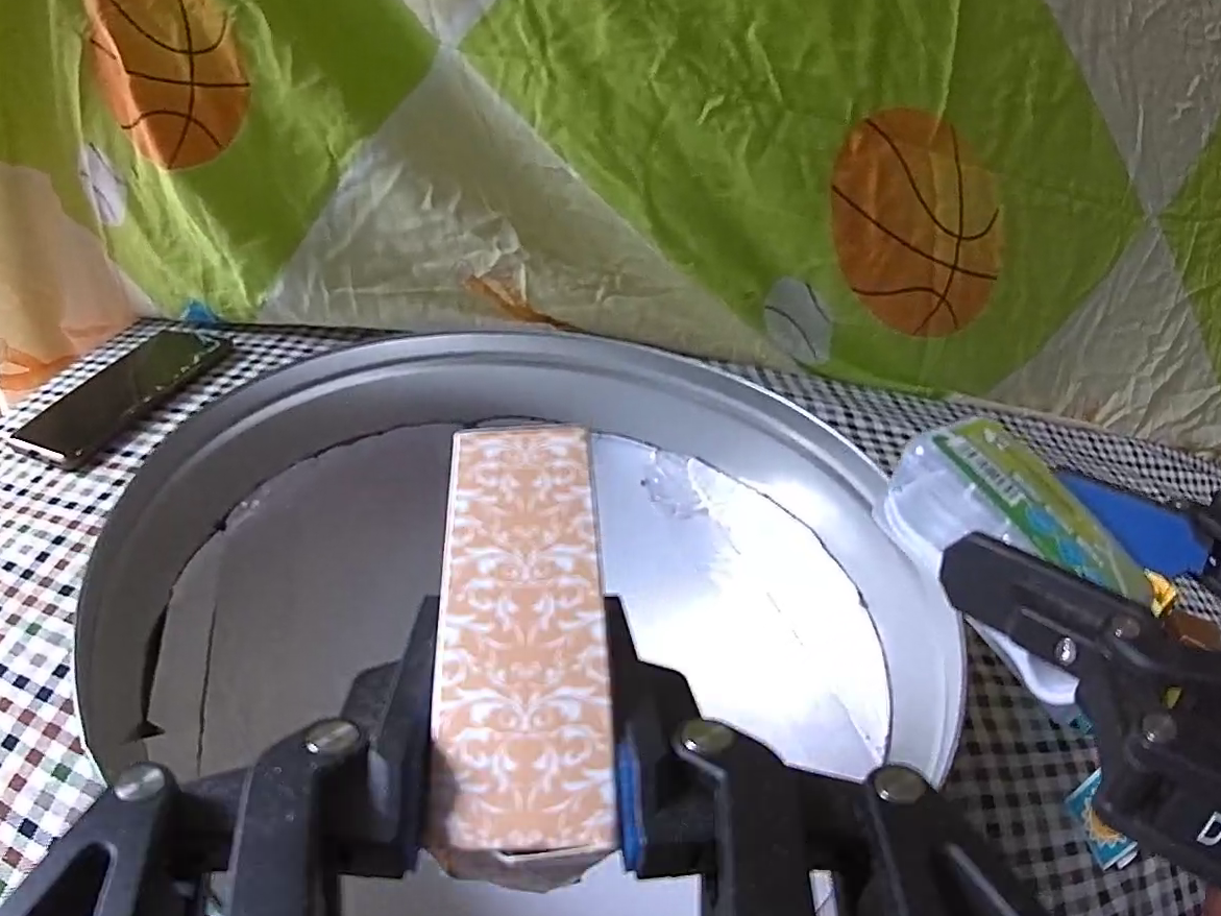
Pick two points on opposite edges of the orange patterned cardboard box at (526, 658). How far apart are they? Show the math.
Actual size: about 2.5 cm
Edge pixels: (436, 658), (607, 658)
Size in the image = 607 - 436 = 171 px
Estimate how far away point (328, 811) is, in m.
0.065
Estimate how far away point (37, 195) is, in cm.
38.0
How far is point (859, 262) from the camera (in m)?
0.367
